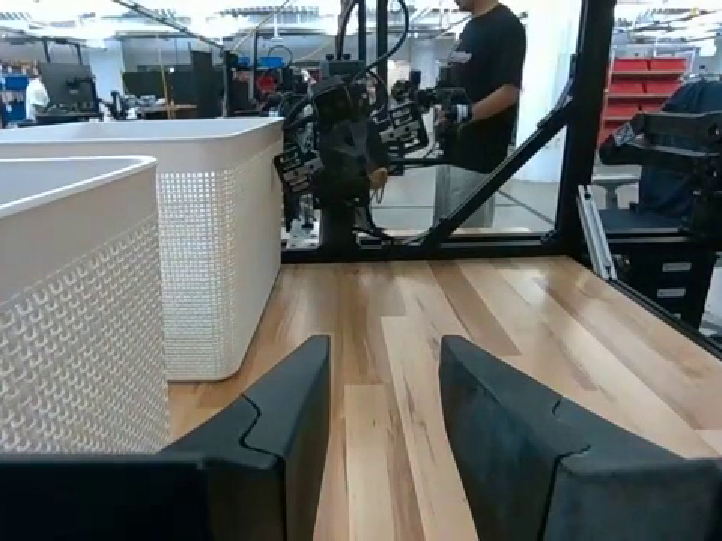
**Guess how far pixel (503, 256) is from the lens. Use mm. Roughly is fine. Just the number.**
783

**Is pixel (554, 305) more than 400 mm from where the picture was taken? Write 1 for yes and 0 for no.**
1

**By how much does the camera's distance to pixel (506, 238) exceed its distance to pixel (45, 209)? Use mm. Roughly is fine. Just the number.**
673

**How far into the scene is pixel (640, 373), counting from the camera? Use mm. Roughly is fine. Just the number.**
456

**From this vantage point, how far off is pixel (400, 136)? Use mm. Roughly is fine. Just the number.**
593

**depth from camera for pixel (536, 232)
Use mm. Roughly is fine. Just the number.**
817

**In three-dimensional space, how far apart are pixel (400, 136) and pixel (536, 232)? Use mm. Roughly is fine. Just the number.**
344

